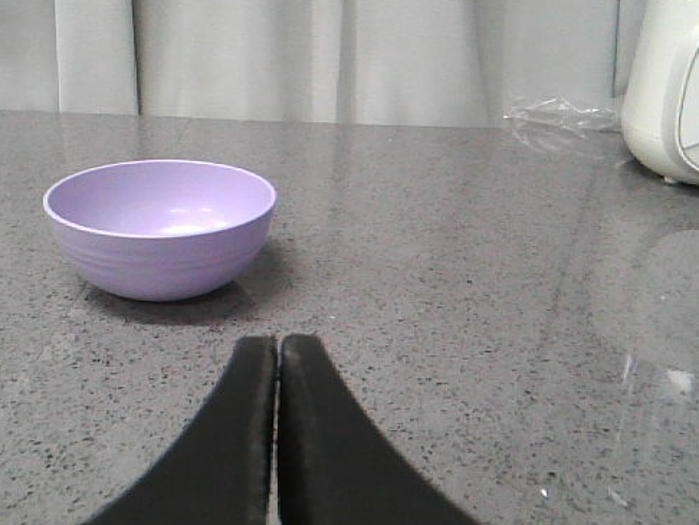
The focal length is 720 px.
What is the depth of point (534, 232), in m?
0.537
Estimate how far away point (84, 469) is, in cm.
28.5
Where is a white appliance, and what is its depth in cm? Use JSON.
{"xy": [682, 102], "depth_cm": 59.5}
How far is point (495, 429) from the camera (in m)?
0.316
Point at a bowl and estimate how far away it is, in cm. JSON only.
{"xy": [213, 207], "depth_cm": 47.1}
